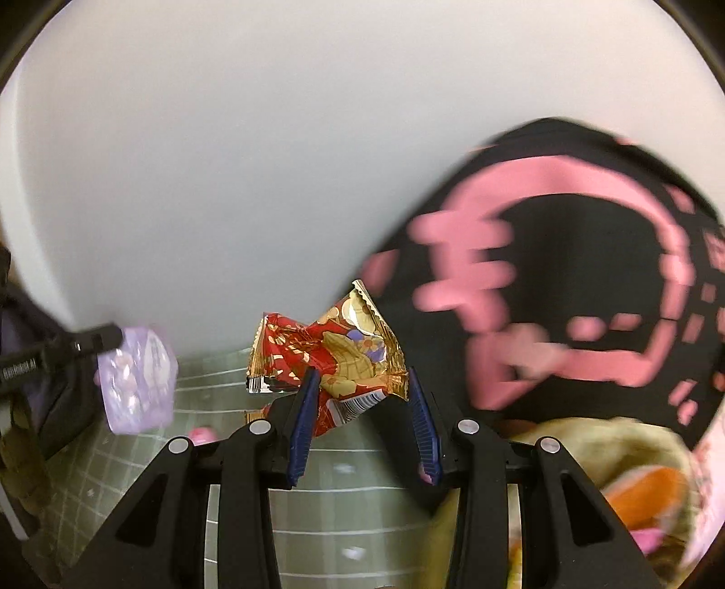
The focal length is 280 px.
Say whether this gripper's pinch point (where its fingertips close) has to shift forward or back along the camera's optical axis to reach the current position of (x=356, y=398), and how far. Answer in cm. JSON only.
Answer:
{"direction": "back", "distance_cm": 2.1}

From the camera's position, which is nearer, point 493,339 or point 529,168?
point 529,168

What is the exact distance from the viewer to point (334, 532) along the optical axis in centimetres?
21.1

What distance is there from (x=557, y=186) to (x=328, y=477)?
0.351 metres

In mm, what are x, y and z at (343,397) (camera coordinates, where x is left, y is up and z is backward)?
(8, -37, -109)

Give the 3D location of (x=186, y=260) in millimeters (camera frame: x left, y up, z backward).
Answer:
(192, 48, -259)

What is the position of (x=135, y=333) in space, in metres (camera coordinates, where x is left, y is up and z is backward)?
(0.159, -0.020, -0.147)

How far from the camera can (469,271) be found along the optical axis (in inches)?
8.33

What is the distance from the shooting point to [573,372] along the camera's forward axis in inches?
7.49

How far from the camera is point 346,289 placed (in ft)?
0.957

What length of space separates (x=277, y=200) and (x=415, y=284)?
0.462 feet

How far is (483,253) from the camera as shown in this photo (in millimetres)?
206

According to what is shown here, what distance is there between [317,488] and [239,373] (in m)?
0.169

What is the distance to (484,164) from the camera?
18.1 centimetres

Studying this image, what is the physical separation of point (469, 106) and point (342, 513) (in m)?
0.402

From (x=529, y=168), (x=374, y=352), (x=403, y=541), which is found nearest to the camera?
(x=374, y=352)

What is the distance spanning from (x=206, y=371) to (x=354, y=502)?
25.4 centimetres

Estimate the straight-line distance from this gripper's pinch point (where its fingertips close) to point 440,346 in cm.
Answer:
10.4

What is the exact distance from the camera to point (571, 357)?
0.599 ft

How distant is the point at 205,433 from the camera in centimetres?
27.0

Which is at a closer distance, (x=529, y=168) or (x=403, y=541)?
(x=529, y=168)

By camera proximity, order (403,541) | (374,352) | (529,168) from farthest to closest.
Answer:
(403,541)
(529,168)
(374,352)

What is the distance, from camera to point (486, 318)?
22.3 cm

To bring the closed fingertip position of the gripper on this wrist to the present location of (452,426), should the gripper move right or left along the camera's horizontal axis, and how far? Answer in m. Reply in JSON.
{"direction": "right", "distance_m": 0.027}

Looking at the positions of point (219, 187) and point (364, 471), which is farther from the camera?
point (364, 471)

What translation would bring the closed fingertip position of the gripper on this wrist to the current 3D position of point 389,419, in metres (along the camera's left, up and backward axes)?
(-0.020, -0.055, -0.081)
